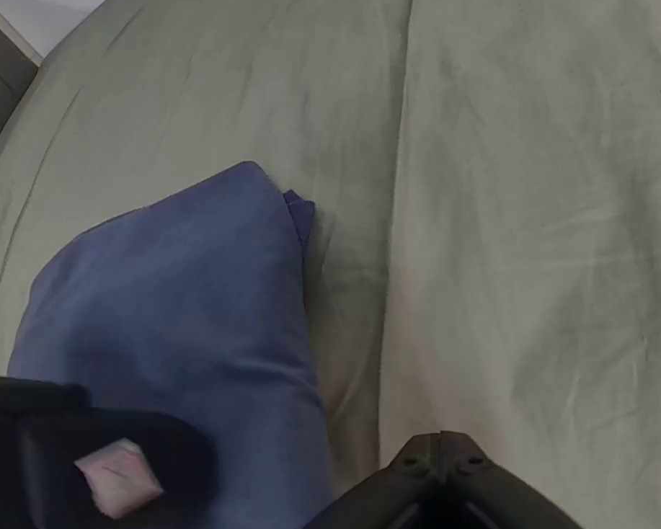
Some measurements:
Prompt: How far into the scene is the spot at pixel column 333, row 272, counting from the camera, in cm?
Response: 17.8 cm.

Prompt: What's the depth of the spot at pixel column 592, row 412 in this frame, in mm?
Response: 112 mm.

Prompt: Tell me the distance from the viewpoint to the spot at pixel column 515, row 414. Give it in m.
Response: 0.124 m.

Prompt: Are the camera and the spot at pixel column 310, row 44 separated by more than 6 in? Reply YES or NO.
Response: YES.

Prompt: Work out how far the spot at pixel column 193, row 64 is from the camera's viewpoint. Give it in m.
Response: 0.338 m.

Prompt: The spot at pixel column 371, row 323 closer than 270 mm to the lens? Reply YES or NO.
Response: YES.

